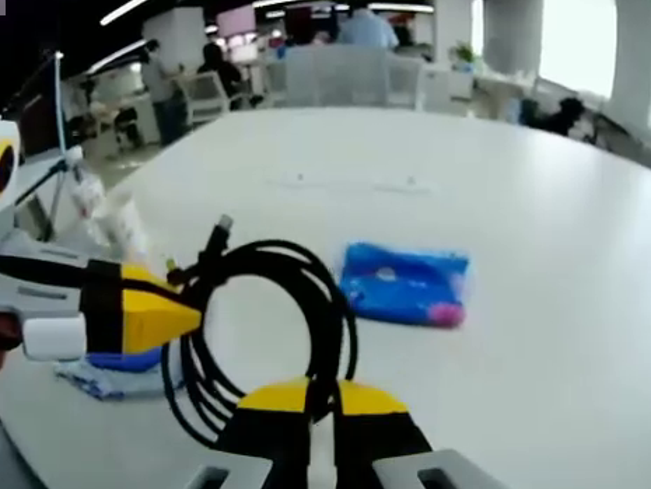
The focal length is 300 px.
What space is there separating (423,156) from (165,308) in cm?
58.3

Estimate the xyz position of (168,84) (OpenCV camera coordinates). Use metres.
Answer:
(-1.792, -1.857, 2.720)

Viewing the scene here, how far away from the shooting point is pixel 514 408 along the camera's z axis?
18.6 centimetres

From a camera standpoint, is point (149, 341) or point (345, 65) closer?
point (149, 341)

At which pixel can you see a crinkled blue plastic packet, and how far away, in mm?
[406,286], 288 mm

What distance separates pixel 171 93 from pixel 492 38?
5630 millimetres

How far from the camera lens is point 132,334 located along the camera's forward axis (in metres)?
0.109

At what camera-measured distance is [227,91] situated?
8.555ft

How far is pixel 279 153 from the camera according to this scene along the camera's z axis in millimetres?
637

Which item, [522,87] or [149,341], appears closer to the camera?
[149,341]

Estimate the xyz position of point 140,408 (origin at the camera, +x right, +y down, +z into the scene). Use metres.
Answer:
(-0.168, 0.150, 0.202)

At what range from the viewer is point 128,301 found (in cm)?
11.3

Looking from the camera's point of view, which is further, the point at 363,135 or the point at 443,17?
the point at 443,17

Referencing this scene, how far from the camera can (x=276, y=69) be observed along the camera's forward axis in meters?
2.251

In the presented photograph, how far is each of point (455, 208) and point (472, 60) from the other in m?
3.187

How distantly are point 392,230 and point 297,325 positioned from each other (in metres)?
0.187

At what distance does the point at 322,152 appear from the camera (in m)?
0.625

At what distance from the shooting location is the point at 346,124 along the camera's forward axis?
79.1cm
